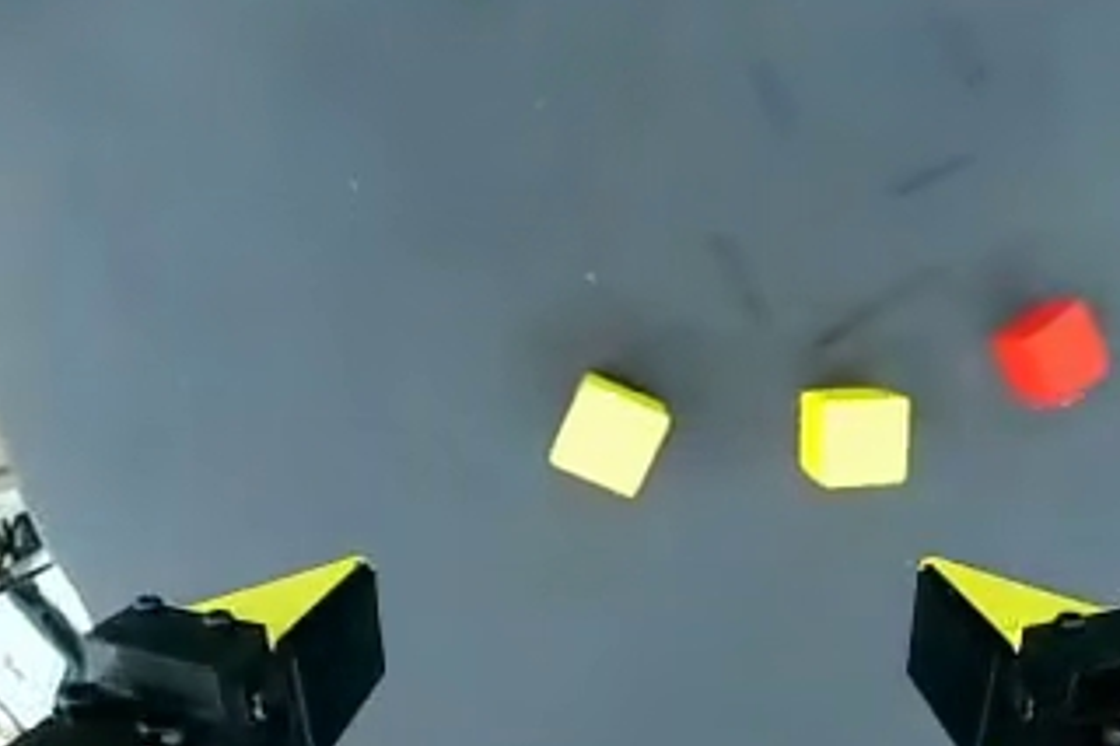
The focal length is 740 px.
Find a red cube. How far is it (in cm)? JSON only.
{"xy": [1051, 351], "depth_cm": 24.9}
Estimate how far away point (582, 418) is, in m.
0.233
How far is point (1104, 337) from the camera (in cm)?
28.4
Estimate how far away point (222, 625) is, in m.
0.071
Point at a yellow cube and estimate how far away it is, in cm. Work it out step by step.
Pixel: (617, 425)
Endpoints: (590, 482), (632, 390)
Size in pixels = √((632 − 590)² + (482 − 390)²) = 101 px
True size ≈ 3.3 cm
Depth = focal length × true size / size in pixels = 740 × 3.3 / 101 = 24.2 cm
